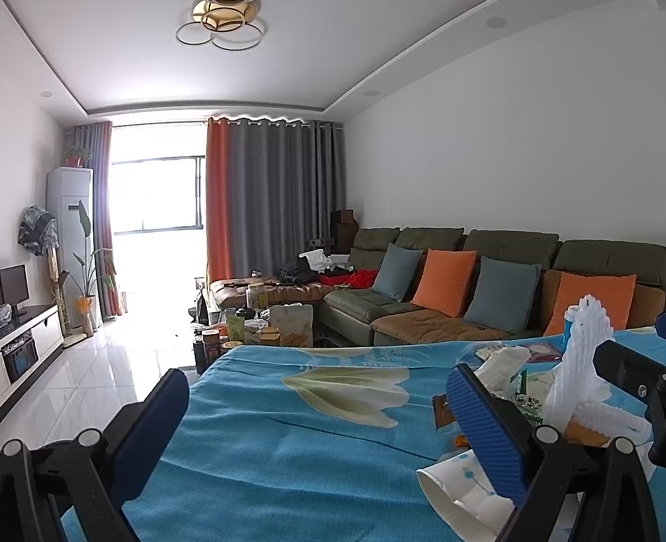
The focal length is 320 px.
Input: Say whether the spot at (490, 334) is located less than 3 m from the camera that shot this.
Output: Yep
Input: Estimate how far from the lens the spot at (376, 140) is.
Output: Around 3.28 m
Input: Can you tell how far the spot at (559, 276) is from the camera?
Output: Around 1.29 m
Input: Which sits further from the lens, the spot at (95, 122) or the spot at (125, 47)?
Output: The spot at (95, 122)
